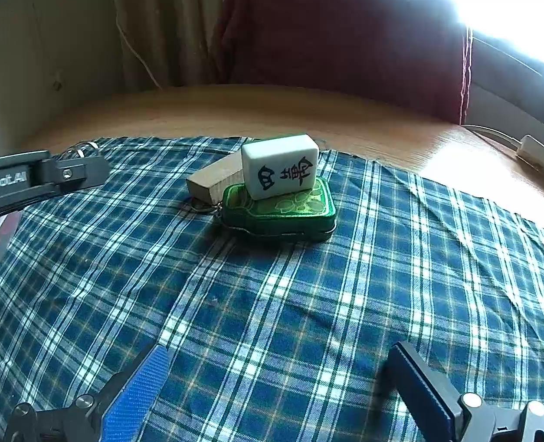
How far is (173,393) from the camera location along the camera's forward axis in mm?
90

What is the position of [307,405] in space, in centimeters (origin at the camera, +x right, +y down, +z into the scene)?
(1.4, 7.2, 8.6)

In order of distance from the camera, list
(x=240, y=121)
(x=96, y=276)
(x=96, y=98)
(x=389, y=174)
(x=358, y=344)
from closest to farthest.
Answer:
1. (x=358, y=344)
2. (x=96, y=276)
3. (x=389, y=174)
4. (x=240, y=121)
5. (x=96, y=98)

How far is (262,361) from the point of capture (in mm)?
101

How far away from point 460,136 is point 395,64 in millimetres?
147

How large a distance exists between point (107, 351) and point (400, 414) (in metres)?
0.141

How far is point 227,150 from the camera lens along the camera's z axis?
22.9 centimetres

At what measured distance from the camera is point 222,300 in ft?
0.405

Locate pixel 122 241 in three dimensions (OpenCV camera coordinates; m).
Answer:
(-0.100, 0.010, 0.157)

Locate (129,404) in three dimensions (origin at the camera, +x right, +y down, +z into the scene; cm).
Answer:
(-4.9, 5.9, 6.4)

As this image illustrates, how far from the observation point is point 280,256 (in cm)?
14.3

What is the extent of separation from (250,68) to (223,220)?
16.57 inches

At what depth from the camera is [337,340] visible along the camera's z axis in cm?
10.6

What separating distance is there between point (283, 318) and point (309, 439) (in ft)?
0.184

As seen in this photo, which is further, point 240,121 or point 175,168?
point 240,121

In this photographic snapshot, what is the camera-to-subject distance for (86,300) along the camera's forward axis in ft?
0.408

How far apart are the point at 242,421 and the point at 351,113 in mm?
327

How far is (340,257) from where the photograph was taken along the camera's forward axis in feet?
0.463

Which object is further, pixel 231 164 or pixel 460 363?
pixel 231 164

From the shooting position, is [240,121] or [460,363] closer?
[460,363]

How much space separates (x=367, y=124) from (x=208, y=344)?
0.905ft

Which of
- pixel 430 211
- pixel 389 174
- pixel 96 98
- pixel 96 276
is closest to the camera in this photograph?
pixel 96 276

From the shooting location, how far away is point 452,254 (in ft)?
0.458
